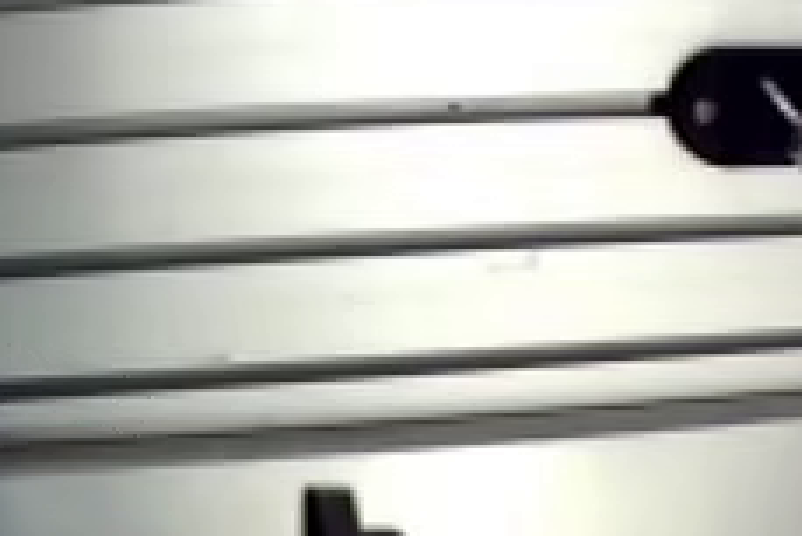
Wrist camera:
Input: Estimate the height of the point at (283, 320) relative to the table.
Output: Around 0 millimeters
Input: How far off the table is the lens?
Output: Around 473 millimeters
